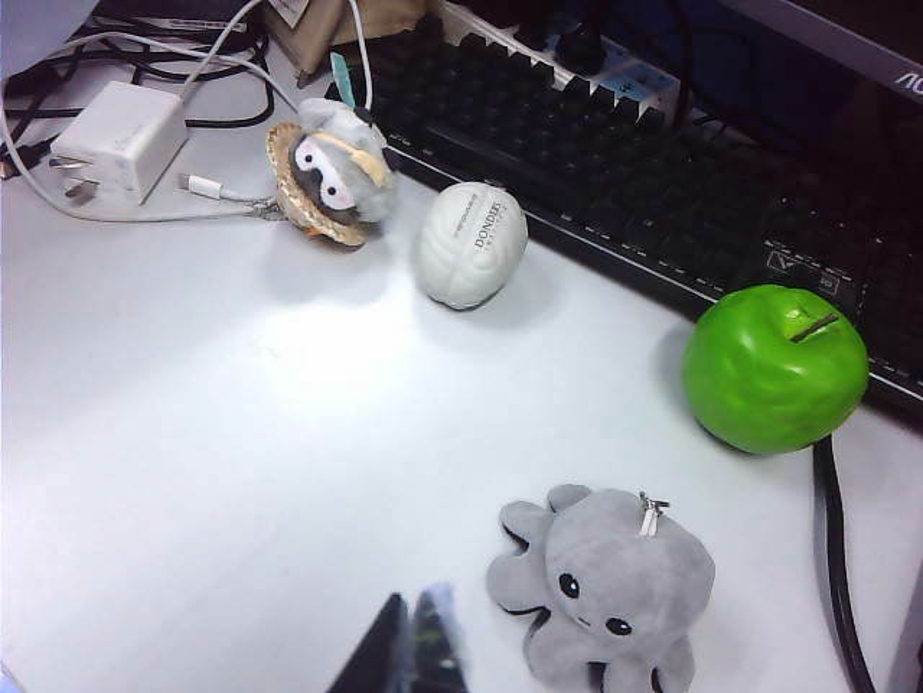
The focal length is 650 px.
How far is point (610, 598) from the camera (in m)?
0.225
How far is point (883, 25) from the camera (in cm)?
33.9
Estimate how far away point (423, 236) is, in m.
0.351
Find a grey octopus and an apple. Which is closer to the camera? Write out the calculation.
Grey octopus: pixel (603, 586), depth: about 22.6 cm
Apple: pixel (775, 367), depth: about 29.4 cm
Comparison: 22.6 < 29.4
Closer: grey octopus
